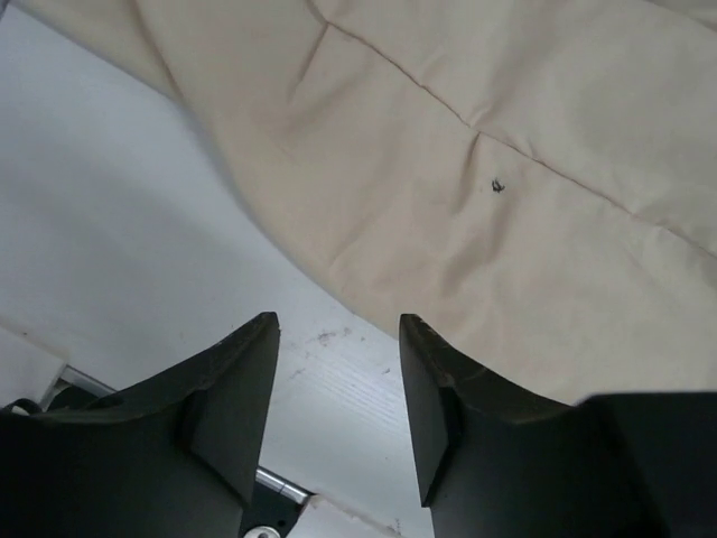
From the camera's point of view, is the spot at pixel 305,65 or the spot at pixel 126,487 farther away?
the spot at pixel 305,65
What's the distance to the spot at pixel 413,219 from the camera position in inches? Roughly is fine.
approximately 12 inches
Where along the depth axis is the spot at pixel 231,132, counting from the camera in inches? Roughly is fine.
approximately 11 inches
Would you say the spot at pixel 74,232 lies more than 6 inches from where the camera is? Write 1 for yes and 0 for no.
1
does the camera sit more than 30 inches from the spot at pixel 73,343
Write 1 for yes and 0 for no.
0
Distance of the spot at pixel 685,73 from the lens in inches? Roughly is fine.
approximately 12 inches
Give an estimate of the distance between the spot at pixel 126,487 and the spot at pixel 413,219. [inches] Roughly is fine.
approximately 10 inches
